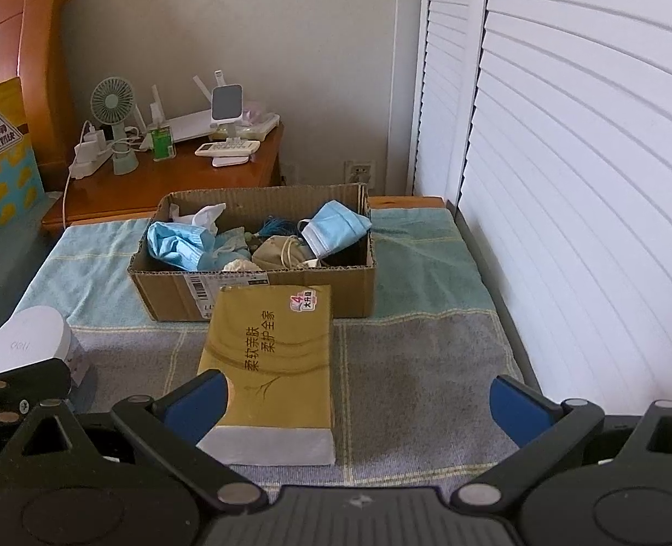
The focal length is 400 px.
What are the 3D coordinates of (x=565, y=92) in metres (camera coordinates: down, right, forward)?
(-0.139, 0.172, 0.253)

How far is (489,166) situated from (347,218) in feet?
0.591

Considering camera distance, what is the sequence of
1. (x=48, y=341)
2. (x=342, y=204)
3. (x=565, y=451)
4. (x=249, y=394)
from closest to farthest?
(x=565, y=451), (x=249, y=394), (x=48, y=341), (x=342, y=204)

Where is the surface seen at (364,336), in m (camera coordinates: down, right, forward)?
(0.057, 0.025, 0.360)

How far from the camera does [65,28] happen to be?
2.426 feet

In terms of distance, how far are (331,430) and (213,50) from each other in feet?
3.066

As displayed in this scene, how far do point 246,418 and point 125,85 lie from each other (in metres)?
0.771

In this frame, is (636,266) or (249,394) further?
(249,394)

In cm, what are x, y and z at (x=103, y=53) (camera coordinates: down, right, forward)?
(-56.2, -60.3, 80.8)

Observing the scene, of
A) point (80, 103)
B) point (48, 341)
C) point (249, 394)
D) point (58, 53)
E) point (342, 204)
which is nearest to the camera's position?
point (249, 394)

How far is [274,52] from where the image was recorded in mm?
872

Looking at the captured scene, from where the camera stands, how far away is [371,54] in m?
0.883

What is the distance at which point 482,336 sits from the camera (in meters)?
0.344

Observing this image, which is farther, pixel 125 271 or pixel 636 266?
pixel 125 271

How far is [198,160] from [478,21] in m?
0.617

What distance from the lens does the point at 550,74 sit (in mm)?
270

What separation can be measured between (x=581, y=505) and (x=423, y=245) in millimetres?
427

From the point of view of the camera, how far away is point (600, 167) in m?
0.225

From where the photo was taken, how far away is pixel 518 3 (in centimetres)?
29.8

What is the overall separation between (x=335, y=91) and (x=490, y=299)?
2.448ft

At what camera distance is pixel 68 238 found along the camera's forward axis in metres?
0.506

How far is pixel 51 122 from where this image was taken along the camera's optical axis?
2.341 ft

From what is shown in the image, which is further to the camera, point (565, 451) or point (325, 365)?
point (325, 365)
